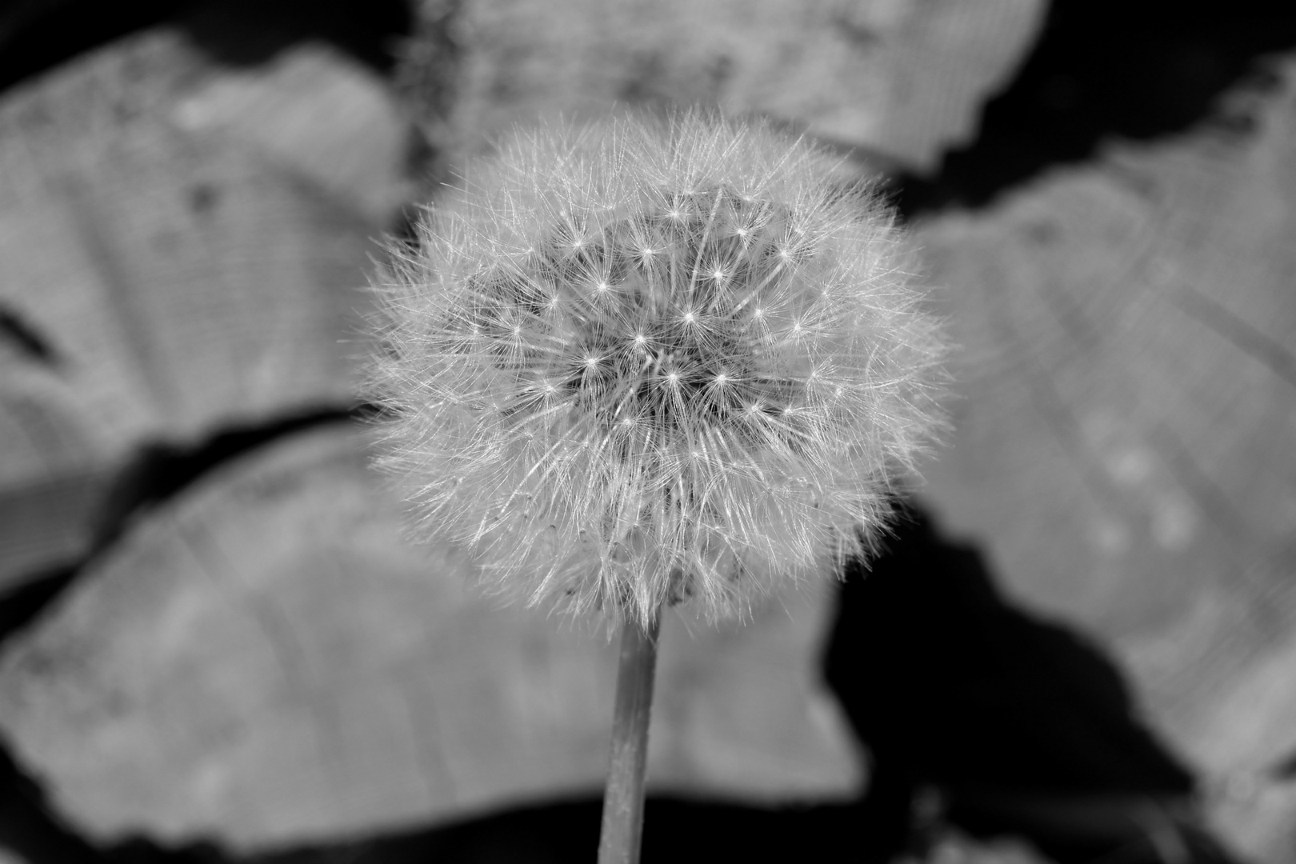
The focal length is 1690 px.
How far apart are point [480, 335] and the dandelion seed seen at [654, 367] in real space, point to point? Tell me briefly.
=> Roughly 0.6 inches.
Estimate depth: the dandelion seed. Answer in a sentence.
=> The dandelion seed sits about 5.1 inches away.
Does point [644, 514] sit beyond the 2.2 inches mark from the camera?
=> Yes
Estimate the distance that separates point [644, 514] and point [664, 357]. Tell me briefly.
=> Roughly 0.5 inches.
